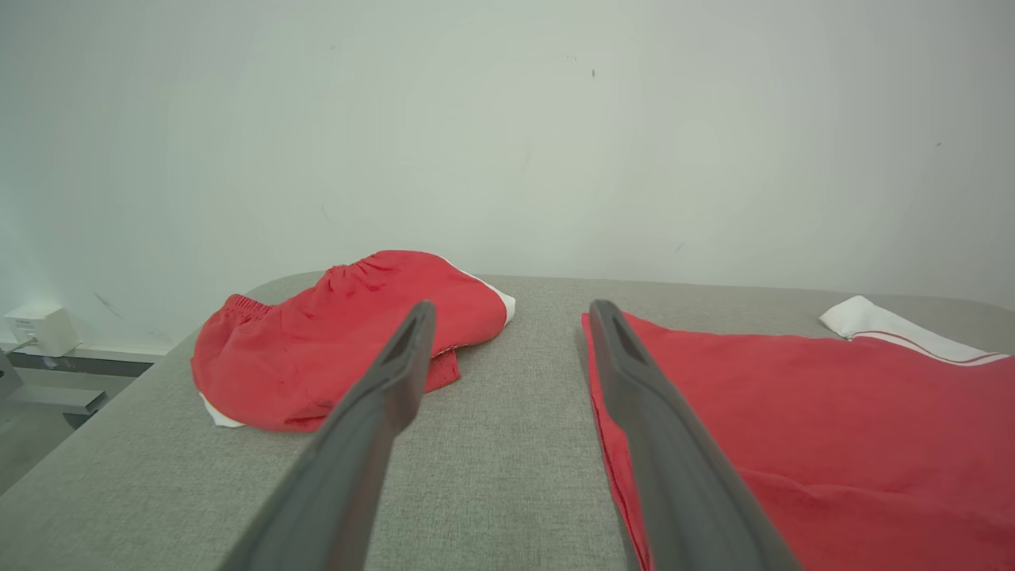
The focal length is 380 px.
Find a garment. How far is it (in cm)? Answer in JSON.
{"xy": [283, 354], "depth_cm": 27.4}
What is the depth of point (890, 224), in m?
0.623
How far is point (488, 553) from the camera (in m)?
0.190
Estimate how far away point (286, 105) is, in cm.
55.0
